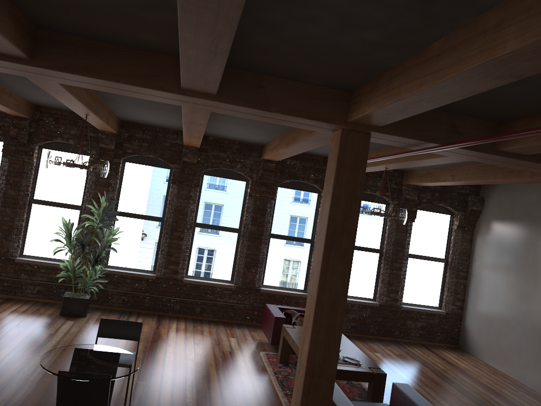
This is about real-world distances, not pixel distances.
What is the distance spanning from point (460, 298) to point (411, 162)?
4921 mm

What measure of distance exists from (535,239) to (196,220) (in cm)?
604

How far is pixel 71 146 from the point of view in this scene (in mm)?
8533

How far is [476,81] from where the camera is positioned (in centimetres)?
253

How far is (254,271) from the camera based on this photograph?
8925 millimetres

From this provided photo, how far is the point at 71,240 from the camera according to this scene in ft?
25.9

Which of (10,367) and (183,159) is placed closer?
(10,367)

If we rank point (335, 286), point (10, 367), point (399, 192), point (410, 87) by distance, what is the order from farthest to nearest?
point (399, 192)
point (10, 367)
point (335, 286)
point (410, 87)

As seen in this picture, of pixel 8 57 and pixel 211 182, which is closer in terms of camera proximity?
pixel 8 57

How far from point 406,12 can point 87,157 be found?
15.8 feet

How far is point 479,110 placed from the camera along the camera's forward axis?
411 cm

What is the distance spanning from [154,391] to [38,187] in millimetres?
4820

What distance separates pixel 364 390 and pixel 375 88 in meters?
4.48

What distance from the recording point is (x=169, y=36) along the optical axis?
11.2 feet

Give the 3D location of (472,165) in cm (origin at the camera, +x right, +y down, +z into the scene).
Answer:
(311, -25, 721)

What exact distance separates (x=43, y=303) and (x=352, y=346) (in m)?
5.36

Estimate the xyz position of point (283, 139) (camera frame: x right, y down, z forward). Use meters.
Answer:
(0.19, -0.63, 6.99)

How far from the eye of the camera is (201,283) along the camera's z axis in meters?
8.73

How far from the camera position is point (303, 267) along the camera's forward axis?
365 inches

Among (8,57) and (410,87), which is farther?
(8,57)

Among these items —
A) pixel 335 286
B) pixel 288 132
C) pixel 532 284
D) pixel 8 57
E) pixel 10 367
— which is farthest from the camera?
pixel 532 284

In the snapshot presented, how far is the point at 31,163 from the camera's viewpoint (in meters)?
8.31

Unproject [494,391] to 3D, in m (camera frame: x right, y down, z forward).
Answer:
(3.43, 3.22, 7.16)
